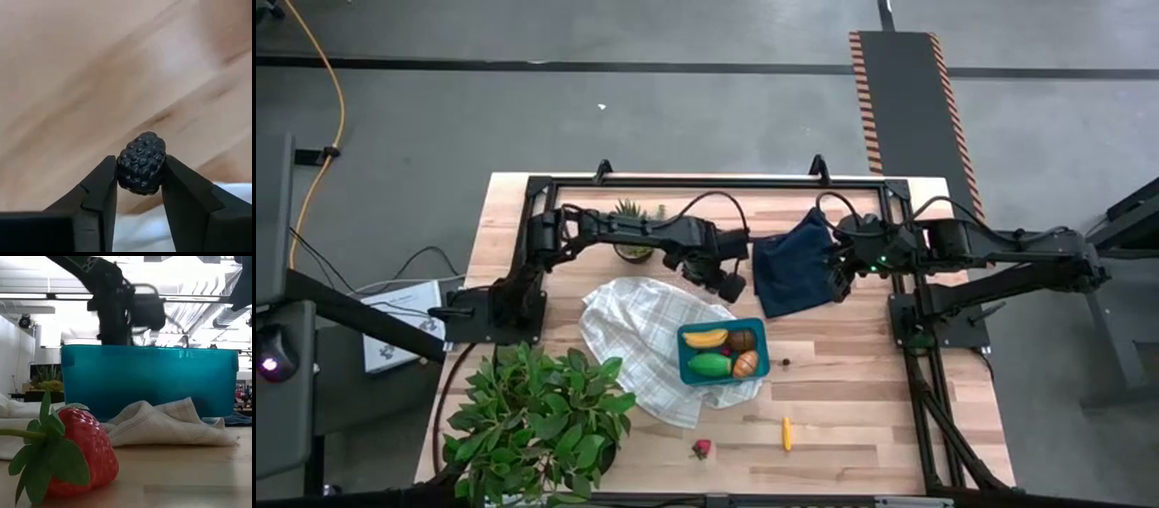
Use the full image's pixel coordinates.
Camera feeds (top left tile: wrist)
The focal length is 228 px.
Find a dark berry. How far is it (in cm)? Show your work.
Position in the image: (141, 163)
Opposite edges: (135, 193), (146, 131)
Span in pixels = √((146 - 135)² + (193 - 131)²) = 63 px
Actual span ≈ 2.8 cm
Depth = focal length × actual span / span in pixels = 228 × 2.8 / 63 = 10.1 cm
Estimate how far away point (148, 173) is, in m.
0.096
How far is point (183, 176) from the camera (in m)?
0.081
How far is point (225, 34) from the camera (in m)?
0.122
